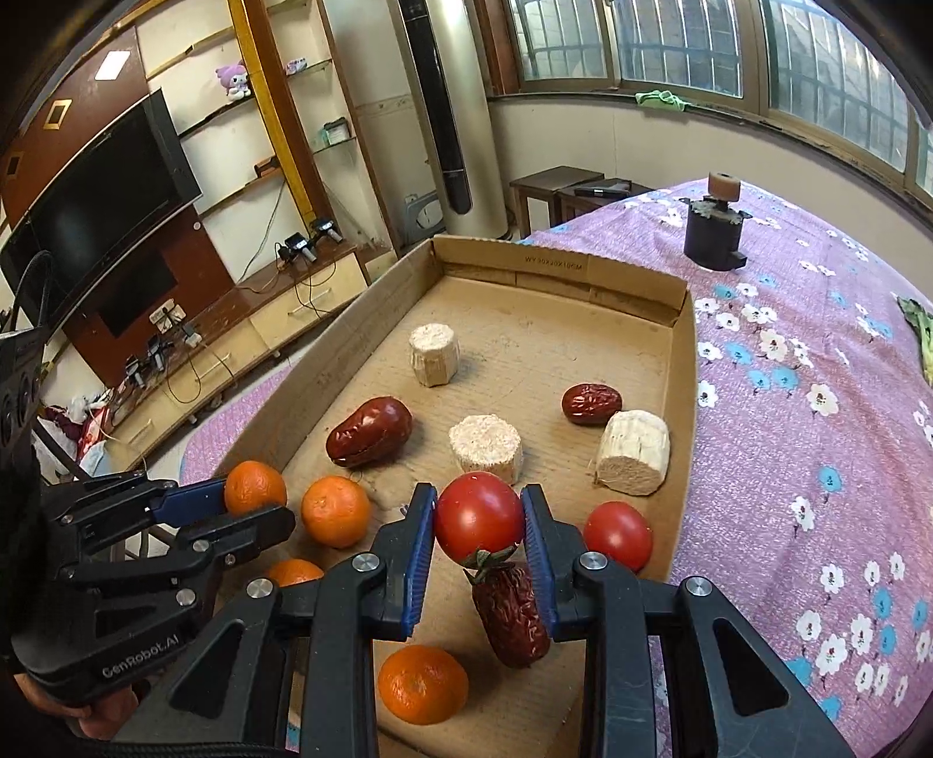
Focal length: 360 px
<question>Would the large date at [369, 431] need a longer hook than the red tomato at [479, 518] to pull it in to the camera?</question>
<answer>yes</answer>
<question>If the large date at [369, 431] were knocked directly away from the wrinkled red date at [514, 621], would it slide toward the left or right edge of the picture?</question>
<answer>left</answer>
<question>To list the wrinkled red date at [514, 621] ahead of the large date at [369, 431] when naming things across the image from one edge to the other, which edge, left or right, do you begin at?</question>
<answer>right</answer>
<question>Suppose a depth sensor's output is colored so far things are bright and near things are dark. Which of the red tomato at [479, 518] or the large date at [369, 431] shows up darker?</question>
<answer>the red tomato</answer>
